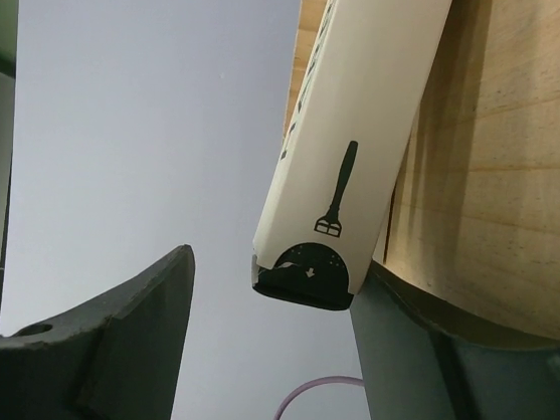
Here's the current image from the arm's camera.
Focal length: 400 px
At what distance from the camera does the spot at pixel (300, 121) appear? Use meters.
0.109 meters.
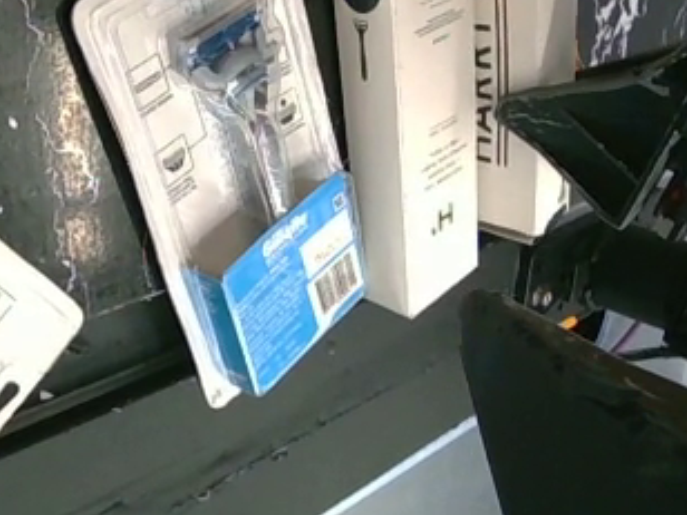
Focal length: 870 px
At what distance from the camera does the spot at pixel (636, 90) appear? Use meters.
0.352 meters.
